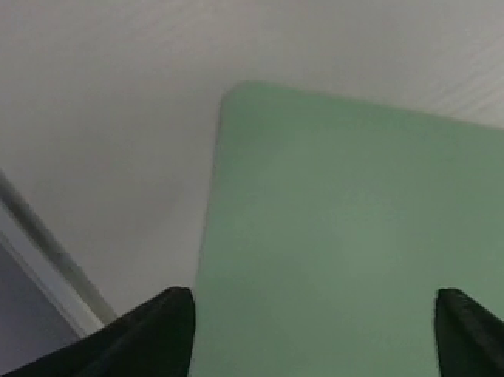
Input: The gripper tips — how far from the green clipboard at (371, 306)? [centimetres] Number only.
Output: 12.9
